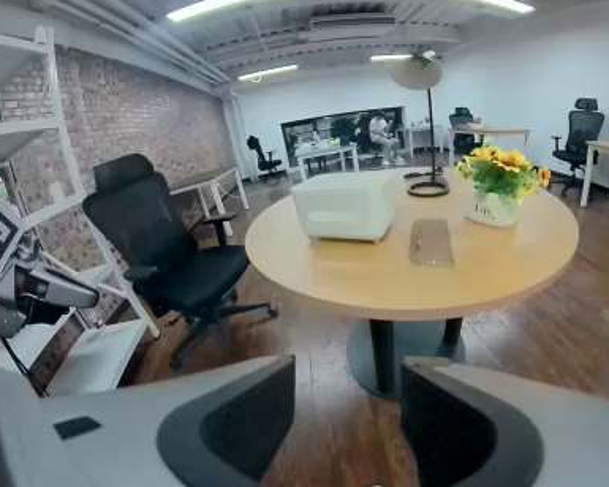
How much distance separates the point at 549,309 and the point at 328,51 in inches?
232.53

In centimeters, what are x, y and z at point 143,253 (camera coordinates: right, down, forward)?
(-85.0, 5.4, 117.7)

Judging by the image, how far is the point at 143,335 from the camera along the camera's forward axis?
1.515 meters

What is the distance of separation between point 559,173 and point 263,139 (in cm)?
590.7

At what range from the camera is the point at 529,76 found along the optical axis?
214.5cm

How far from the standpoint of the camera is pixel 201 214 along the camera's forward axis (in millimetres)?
3815

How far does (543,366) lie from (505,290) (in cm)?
93.7

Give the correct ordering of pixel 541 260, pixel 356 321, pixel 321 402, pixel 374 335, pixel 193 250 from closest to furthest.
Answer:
1. pixel 541 260
2. pixel 374 335
3. pixel 321 402
4. pixel 356 321
5. pixel 193 250

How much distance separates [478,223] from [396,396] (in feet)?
2.462

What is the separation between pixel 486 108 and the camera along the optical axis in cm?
324.5

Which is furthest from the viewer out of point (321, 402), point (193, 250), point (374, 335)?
point (193, 250)

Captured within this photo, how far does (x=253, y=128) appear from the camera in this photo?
5484 millimetres

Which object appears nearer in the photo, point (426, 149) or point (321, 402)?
point (321, 402)

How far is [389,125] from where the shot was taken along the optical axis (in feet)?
16.538

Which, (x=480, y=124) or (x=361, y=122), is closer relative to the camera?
(x=480, y=124)

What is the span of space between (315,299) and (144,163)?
4.444 feet

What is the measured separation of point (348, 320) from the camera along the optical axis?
125.9 centimetres

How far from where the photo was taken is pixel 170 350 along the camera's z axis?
1.355m

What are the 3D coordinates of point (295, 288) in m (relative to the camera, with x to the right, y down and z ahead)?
(-0.017, 0.075, 0.399)

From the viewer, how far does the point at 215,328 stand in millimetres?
1443

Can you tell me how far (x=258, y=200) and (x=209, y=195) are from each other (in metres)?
0.894

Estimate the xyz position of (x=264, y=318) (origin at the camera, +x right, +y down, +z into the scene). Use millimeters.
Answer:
(-247, 454, 1434)

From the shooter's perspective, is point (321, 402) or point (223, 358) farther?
point (223, 358)
